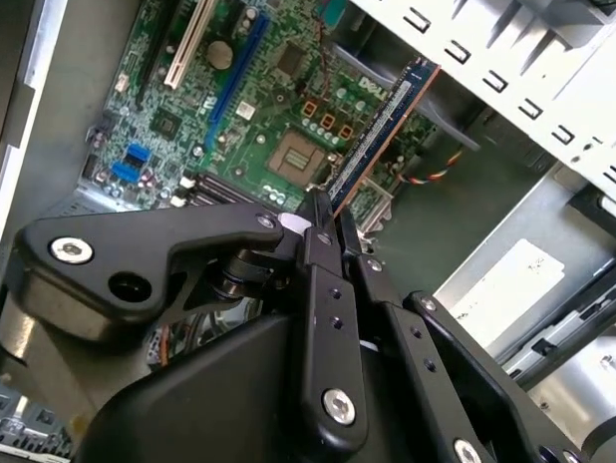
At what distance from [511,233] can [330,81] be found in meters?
0.184

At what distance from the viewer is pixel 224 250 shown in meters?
0.096

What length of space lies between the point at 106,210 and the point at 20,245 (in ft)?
1.118

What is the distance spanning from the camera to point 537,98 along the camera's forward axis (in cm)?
17.3

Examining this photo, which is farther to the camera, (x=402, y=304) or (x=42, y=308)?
(x=402, y=304)

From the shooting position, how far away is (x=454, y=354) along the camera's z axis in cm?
10.2

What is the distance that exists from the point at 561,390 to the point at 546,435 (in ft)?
1.623

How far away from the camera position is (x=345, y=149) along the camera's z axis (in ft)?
1.128

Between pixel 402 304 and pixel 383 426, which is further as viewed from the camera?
pixel 402 304

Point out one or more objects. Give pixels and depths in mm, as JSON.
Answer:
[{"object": "ram", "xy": [385, 129], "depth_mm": 134}]

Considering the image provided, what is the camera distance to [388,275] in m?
0.123

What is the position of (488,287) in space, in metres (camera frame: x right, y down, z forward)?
(0.112, 0.035, 0.244)

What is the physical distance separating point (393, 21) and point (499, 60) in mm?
49

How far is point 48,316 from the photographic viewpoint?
64 mm

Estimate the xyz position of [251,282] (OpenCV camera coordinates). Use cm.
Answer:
(-1.5, 1.4, 10.6)

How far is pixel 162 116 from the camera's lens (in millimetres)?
329

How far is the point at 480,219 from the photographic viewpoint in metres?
0.238
